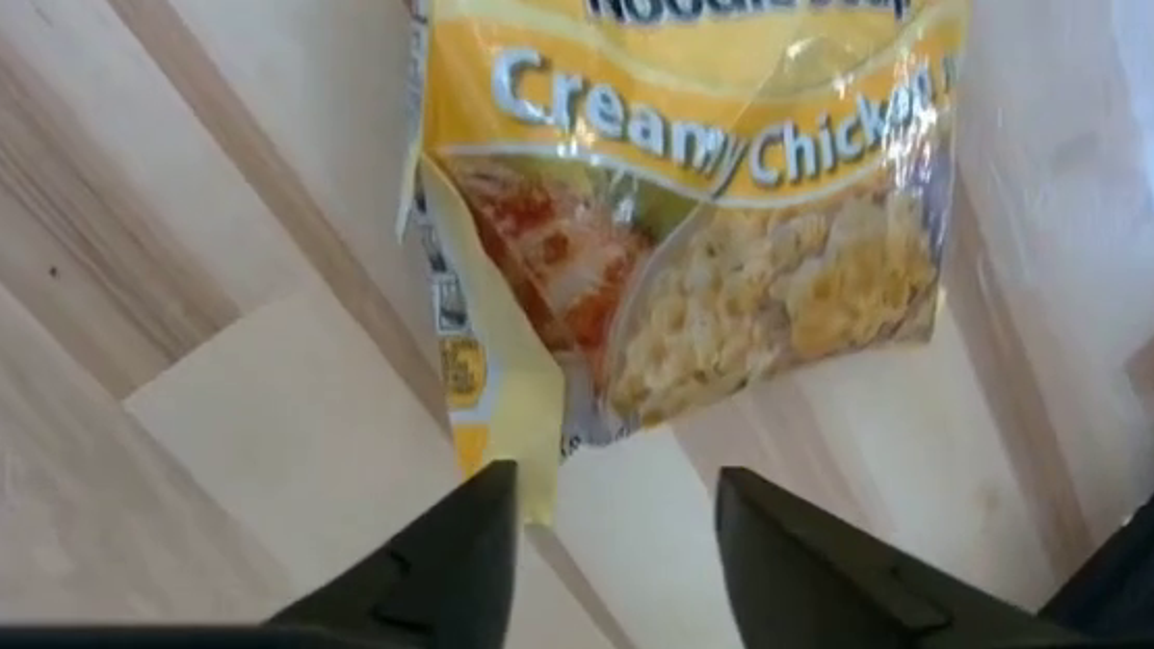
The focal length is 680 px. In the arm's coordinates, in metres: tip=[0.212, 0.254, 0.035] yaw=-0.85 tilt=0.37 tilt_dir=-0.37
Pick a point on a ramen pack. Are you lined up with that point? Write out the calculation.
Ramen pack: at (745, 204)
Going straight down, the gripper lands at: (535, 421)
Offset right in the image ≈ 0.025 m
Offset up in the image ≈ 0.046 m
Image right, in the arm's axes = (cos(yaw), sin(yaw)) = (cos(-0.85), sin(-0.85)) = (0.660, -0.751)
Image up, in the arm's axes = (-sin(yaw), cos(yaw)) = (0.751, 0.660)
Move = offset right · image right + offset up · image up = 0.025 · (0.660, -0.751) + 0.046 · (0.751, 0.660) = (0.051, 0.012) m
Target = tip + move = (0.212, 0.254) + (0.051, 0.012) = (0.263, 0.266) m
Distance to move = √(0.051² + 0.012²) = 0.052 m
Lined up (within 0.02 m)? 0.052 ≥ 0.02, so no
